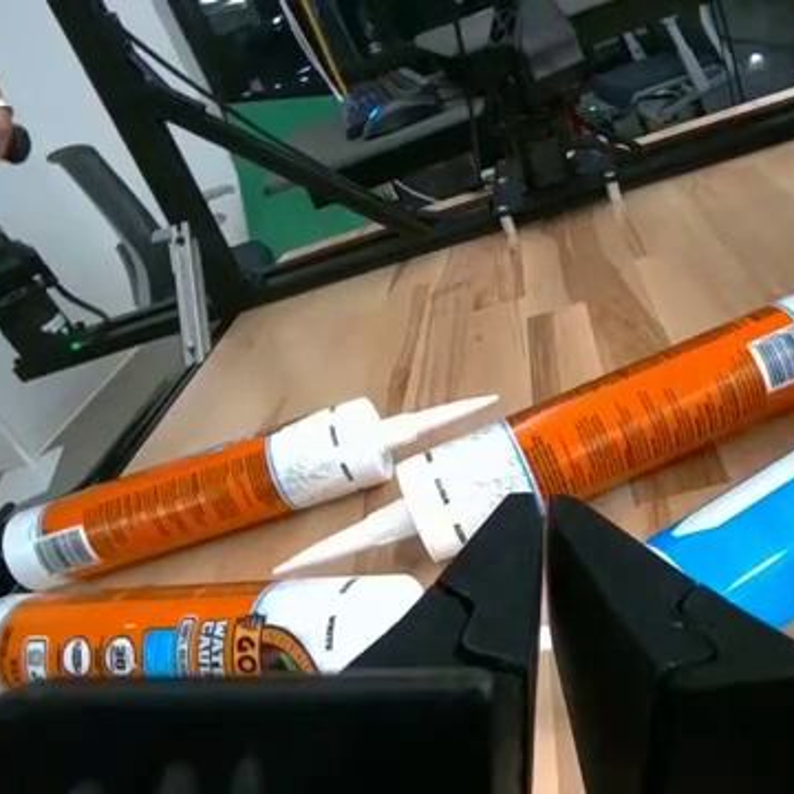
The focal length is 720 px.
[request] Is the strip of image to the left of the orange-labelled sealant tube at <261, 627> wider than the strip to its right?
[reply] no
[request] Sweeping upward from the bottom border of the picture, would the orange-and-white tube at <217, 492> be reached after the orange-labelled sealant tube at <261, 627>?
[reply] yes
[request] Moving sideways, through which edge could the orange-and-white tube at <217, 492> leave the frame after the shorter trip: left or right?
[reply] left
